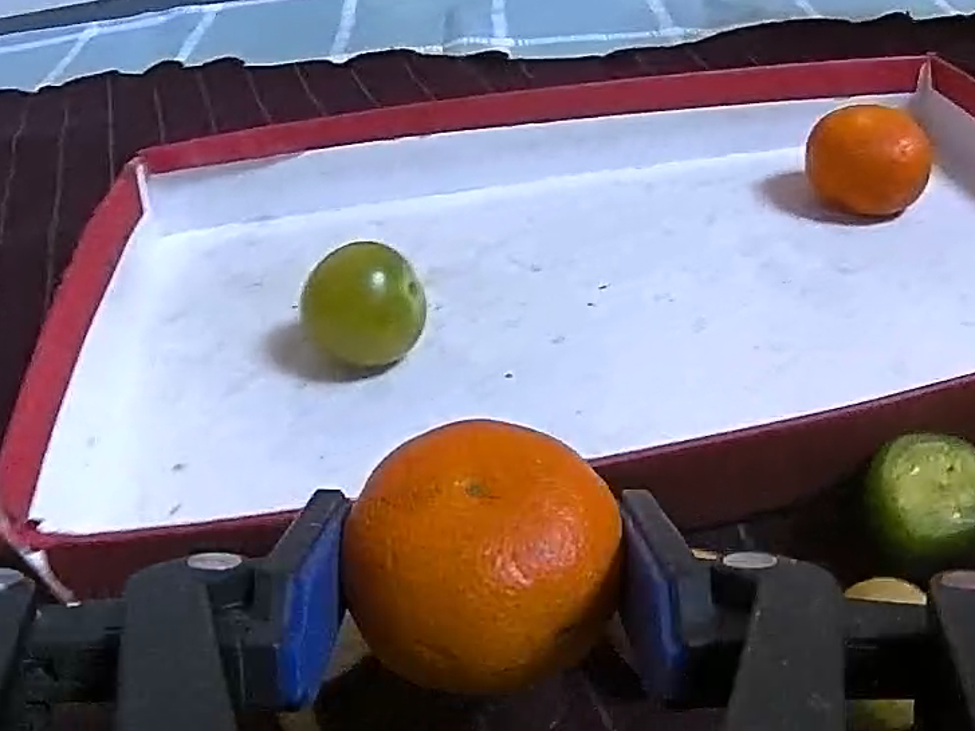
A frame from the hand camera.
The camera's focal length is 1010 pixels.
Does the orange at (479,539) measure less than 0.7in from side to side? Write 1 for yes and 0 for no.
0

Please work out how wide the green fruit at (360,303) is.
1.3in

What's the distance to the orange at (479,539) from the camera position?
4.9in

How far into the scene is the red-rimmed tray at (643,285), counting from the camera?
12.0in

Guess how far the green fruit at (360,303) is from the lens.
10.5in

